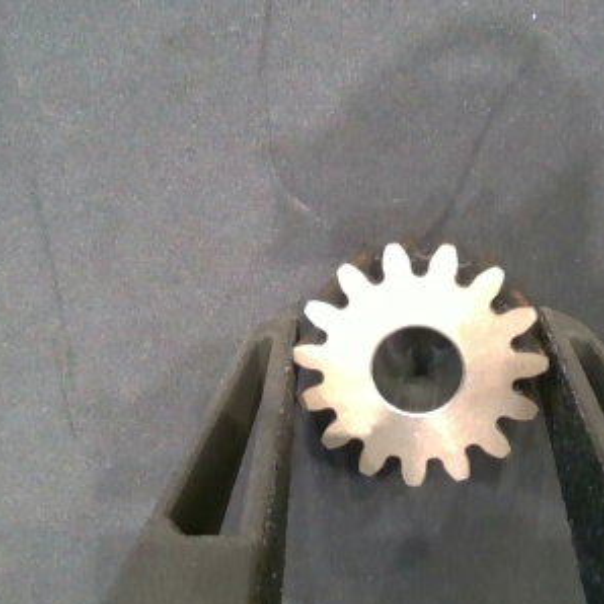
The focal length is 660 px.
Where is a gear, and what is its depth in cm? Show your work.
Position in the image: (418, 307)
Endpoints: (397, 454), (449, 246)
Size in the image = √((449 - 397)² + (454 - 246)²) = 214 px
Actual size ≈ 3.8 cm
Depth = focal length · actual size / size in the image = 660 · 3.8 / 214 = 11.7 cm
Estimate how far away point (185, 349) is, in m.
0.140
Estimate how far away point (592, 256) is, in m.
0.122
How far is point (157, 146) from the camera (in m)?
0.128
